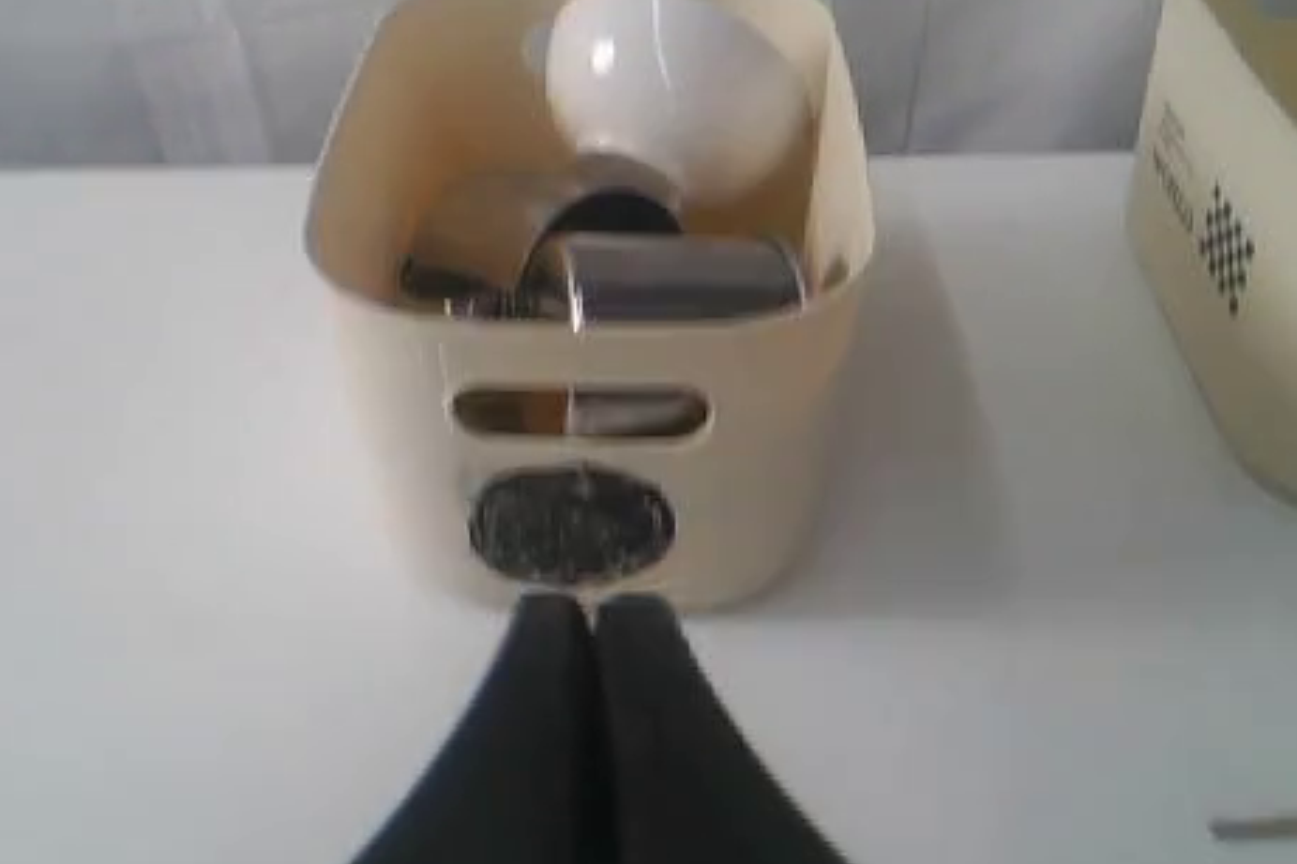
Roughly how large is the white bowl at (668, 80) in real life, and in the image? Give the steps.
Real size ~ 10.3 cm
Edges: (551, 33), (792, 143)
Size in the image = sqrt((792 - 551)**2 + (143 - 33)**2) = 265 px
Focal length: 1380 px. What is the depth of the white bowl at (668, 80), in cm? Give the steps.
Depth = focal length * real size / size in the image = 1380 * 10.3 / 265 = 53.6 cm
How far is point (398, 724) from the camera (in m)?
0.452
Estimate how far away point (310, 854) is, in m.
0.416
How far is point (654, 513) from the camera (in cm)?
43.8
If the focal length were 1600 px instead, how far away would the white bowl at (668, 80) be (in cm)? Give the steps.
Depth = focal length * real size / size in the image = 1600 * 10.3 / 265 = 62.2 cm
